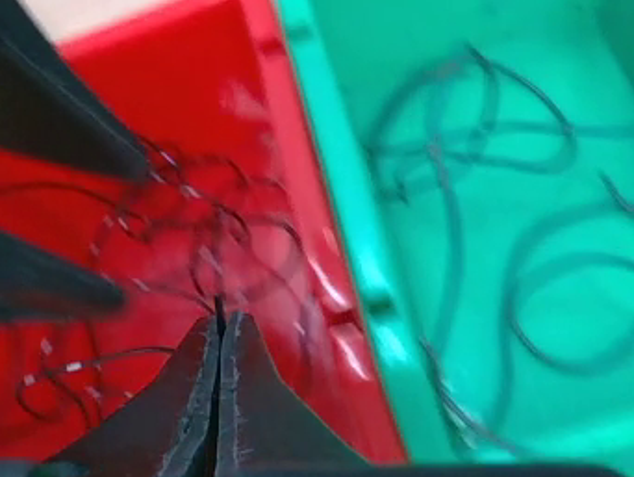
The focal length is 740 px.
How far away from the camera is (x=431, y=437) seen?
182mm

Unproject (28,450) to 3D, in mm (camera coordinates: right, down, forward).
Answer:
(-89, 65, 218)

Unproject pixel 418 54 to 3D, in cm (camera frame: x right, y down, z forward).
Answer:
(3.7, -6.9, 28.0)

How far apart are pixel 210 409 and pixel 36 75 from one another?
3.84 inches

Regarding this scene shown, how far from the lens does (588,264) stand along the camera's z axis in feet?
0.821

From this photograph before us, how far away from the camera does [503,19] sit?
0.272m

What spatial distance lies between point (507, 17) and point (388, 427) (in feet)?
0.540

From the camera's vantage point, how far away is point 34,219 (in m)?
0.263

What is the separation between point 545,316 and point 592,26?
11.2 cm

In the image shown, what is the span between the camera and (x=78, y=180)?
0.985 ft

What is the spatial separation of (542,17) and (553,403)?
0.139 meters

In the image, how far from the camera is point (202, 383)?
104 millimetres

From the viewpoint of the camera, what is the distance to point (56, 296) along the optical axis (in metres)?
0.158

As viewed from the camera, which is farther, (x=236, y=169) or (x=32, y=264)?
(x=236, y=169)

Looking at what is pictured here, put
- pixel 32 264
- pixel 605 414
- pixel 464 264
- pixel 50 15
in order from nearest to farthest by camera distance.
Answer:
pixel 32 264 < pixel 605 414 < pixel 464 264 < pixel 50 15

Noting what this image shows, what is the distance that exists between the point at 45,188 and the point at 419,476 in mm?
270

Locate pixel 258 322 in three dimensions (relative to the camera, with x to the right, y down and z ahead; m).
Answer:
(-0.022, 0.031, 0.268)

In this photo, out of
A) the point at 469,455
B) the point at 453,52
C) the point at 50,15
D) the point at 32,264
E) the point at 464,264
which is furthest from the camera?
the point at 50,15

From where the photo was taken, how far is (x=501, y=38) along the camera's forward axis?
0.282 metres

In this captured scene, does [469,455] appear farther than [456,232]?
No

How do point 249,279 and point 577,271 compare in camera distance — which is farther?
point 249,279

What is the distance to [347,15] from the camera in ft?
0.821

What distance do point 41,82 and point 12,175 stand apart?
0.361 feet
